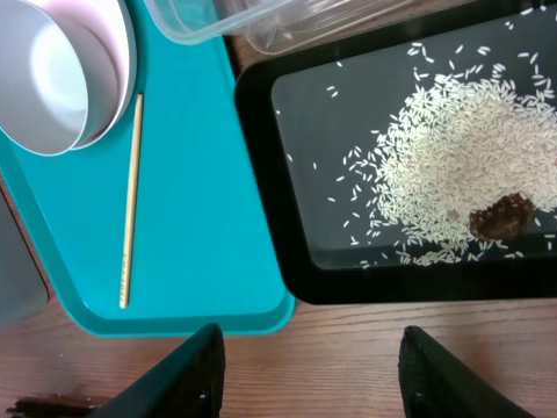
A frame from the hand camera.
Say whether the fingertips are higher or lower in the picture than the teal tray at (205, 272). Lower.
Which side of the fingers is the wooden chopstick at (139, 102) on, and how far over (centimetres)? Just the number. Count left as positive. 15.1
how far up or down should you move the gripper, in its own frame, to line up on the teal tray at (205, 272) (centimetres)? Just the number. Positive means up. -14.2
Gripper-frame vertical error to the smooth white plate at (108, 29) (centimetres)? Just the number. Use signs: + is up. 7.7
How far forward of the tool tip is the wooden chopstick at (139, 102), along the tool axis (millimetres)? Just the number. 263
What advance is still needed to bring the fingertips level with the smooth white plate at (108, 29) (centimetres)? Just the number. 26.7
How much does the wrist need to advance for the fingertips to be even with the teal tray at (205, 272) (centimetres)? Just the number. 24.0
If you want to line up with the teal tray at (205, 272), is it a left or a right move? left
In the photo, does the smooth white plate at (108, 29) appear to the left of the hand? Yes.
